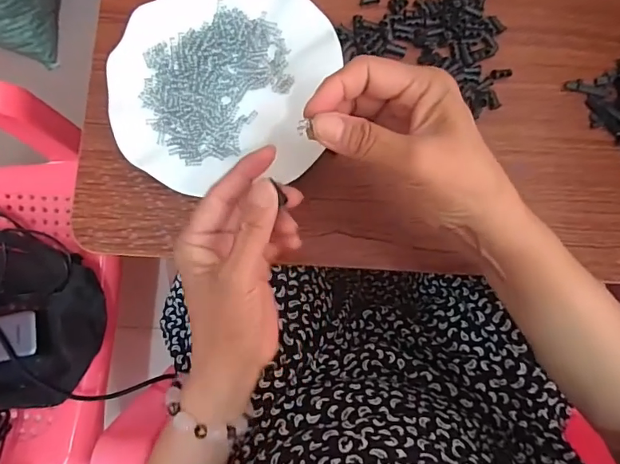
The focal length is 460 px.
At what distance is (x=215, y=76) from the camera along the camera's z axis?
36.9cm

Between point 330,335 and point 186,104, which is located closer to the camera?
point 186,104

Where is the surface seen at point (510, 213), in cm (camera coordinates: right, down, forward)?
(10.9, -1.1, 26.7)

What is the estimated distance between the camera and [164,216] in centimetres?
36.6

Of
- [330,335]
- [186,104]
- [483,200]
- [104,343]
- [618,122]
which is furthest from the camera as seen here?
[104,343]

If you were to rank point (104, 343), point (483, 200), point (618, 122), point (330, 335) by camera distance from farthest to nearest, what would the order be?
1. point (104, 343)
2. point (330, 335)
3. point (618, 122)
4. point (483, 200)

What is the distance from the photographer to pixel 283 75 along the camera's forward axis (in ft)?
1.244

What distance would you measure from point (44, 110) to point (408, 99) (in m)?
0.403

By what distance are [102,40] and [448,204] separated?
310 millimetres

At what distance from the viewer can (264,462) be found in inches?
15.34

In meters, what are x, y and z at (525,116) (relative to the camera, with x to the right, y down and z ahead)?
(0.180, -0.100, 0.404)

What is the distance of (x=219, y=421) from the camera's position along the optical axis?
0.288 m

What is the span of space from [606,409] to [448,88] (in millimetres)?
240

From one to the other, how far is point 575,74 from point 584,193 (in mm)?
102

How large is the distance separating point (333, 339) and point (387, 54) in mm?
292

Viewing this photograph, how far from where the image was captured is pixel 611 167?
405 millimetres

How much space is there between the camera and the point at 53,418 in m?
0.545

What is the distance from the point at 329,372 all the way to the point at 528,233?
0.880 ft

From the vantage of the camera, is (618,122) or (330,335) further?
(330,335)

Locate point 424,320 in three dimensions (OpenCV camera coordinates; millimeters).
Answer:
(129, 99, 551)

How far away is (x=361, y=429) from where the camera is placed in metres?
0.386

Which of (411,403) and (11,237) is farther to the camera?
(11,237)

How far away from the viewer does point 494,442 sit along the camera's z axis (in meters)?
0.452
